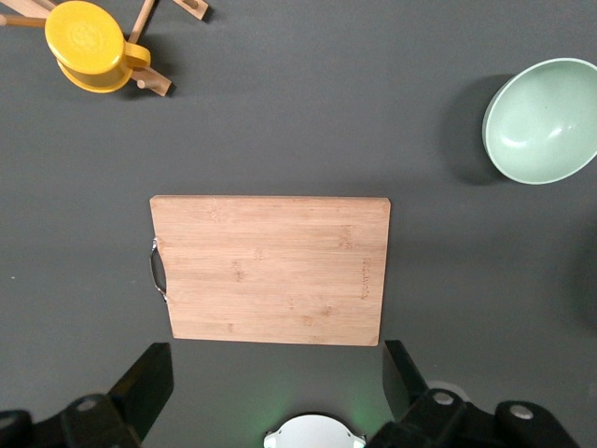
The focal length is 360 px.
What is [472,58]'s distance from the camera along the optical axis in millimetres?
423

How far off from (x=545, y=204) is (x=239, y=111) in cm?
42.3

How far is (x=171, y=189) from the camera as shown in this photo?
0.505 meters

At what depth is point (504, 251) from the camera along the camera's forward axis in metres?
0.507

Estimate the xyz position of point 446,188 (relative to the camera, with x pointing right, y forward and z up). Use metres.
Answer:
(0.193, 0.481, 0.053)

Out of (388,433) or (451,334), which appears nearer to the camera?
(388,433)

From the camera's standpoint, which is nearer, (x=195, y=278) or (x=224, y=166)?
(x=224, y=166)

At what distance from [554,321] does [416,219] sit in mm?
275

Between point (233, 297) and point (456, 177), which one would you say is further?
point (233, 297)

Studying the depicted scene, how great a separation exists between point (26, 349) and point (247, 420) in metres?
0.409

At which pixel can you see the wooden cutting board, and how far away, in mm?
[270, 269], 526 mm

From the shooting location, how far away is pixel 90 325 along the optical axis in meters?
0.600

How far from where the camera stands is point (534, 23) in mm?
407

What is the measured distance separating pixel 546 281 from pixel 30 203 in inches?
30.00

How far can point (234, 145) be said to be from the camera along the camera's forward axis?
1.568 feet

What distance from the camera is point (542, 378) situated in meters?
0.581

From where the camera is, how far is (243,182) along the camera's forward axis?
0.496m

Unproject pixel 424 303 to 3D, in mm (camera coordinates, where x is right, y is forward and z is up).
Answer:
(187, 546, -115)
